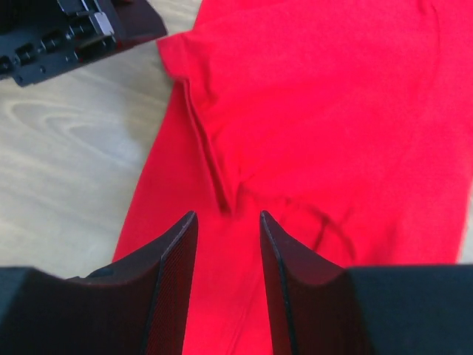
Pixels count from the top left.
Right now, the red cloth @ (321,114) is 5in from the gripper tips.
